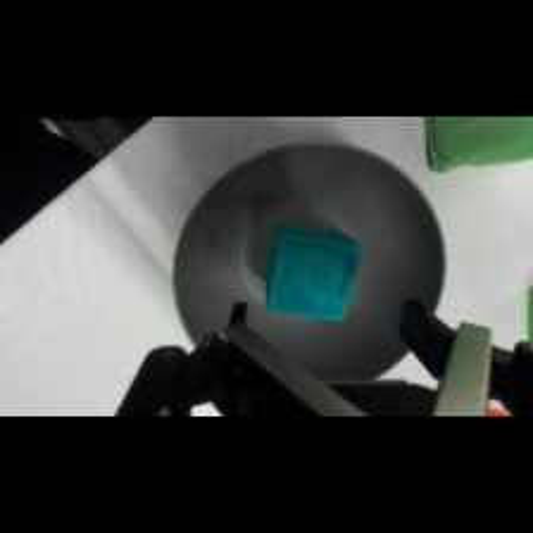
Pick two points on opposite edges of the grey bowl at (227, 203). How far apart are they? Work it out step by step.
Actual span ≈ 16.8 cm
Edges: (189, 219), (438, 293)
Apparent span = √((438 - 189)² + (293 - 219)²) = 260 px
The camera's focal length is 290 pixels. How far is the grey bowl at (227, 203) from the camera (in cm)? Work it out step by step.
Distance from the camera = focal length · actual span / apparent span = 290 · 16.8 / 260 = 18.7 cm
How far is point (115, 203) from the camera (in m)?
0.226
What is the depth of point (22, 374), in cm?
27.1
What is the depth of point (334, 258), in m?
0.169
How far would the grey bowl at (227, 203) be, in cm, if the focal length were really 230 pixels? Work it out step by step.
Distance from the camera = focal length · actual span / apparent span = 230 · 16.8 / 260 = 14.9 cm
